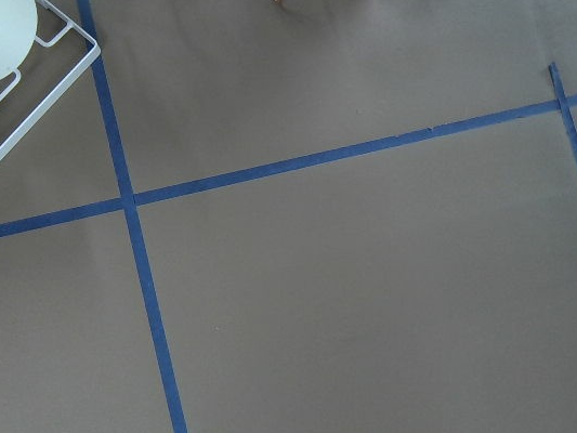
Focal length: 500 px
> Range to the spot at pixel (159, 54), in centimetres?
42.0 cm
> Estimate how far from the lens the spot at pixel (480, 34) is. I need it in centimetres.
46.3 cm
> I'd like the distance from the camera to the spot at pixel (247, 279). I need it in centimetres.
41.2 cm
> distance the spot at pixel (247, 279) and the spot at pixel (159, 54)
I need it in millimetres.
202 mm
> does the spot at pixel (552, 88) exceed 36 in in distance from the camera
no
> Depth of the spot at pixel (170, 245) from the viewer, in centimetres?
40.6 cm
